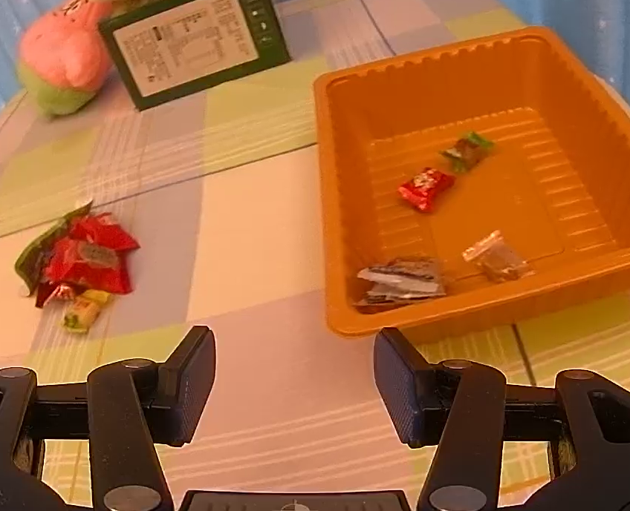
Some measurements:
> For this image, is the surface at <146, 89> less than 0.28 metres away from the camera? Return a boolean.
false
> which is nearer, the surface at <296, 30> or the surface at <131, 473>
surface at <131, 473>
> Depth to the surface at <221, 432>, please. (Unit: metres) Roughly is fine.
0.33
